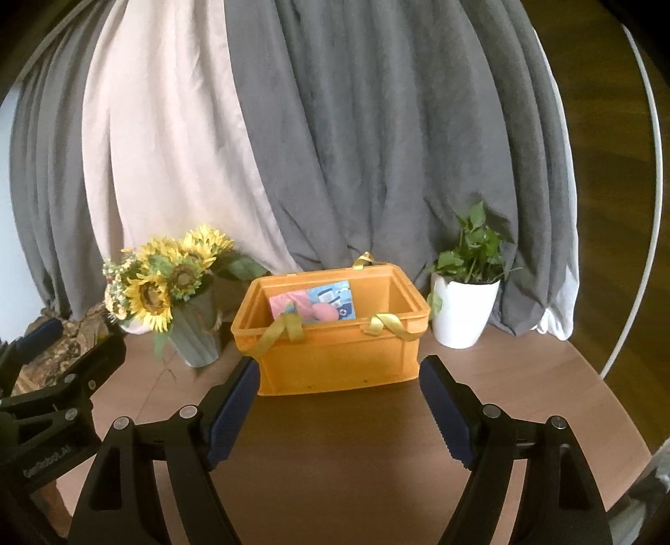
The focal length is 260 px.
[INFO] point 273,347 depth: 35.5 cm
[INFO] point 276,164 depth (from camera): 45.4 cm
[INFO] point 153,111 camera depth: 34.4 cm
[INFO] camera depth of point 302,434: 33.8 cm
